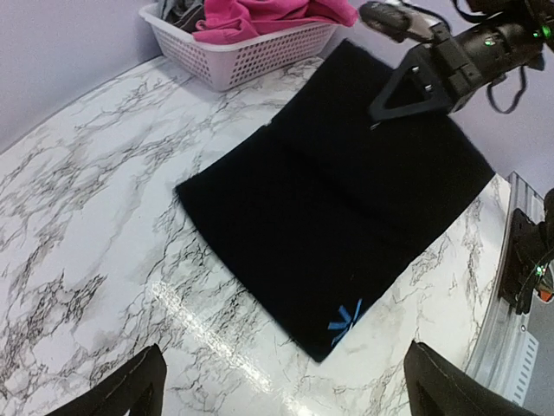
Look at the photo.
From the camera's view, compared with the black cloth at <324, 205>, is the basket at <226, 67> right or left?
left
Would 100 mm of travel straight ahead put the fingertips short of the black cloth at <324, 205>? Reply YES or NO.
YES
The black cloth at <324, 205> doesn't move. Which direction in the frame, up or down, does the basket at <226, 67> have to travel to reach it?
down
